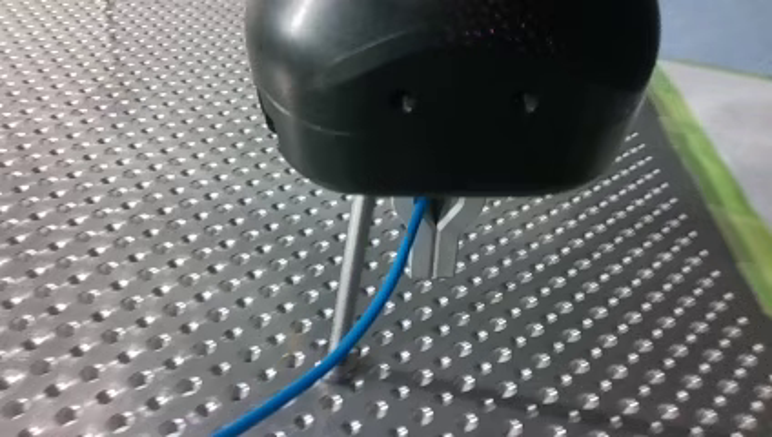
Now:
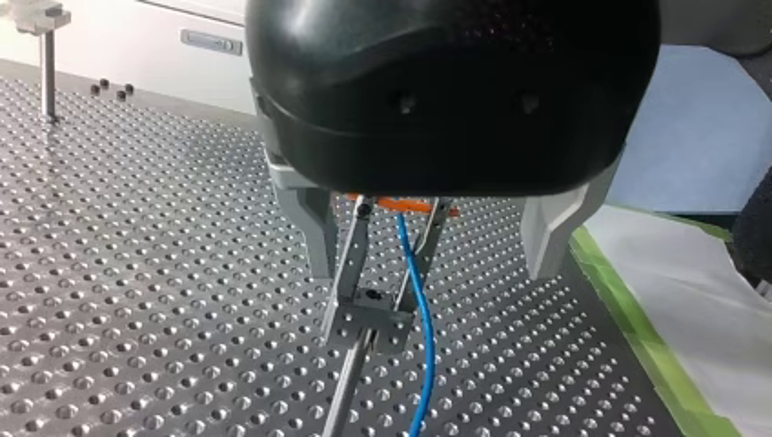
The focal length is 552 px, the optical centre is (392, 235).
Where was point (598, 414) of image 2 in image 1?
[667, 287]
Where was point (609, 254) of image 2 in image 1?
[705, 122]
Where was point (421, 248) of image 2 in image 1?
moved
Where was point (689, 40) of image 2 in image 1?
out of view
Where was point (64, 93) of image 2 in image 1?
out of view
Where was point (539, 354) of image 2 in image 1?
[606, 225]
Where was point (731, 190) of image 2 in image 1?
out of view
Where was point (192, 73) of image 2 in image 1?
out of view
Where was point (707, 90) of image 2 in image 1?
out of view
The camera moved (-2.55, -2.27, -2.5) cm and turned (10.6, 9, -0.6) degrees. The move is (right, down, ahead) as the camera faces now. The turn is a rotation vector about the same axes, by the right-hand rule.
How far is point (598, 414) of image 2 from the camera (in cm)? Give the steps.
Match in image 1: (667, 287)
Lens distortion: small
Corrected for the turn = (667, 287) rotated by (-10.6, -9, 0.6) degrees = (572, 389)
Shift in x = 572 - 598 = -26 px
Pixels from centre = 572 - 392 = 180 px
Depth = (focal length * move right - pixels from centre * move ahead) / shift = (552 * (-2.55) - 180 * (-2.5)) / (-26) = (-1407.6 - (-450)) / (-26) = -957.6 / (-26) = 36.8 cm
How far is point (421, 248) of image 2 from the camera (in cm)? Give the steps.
Match in image 1: it moved, so can't triangulate
Depth by eye ≈ 18.6 cm
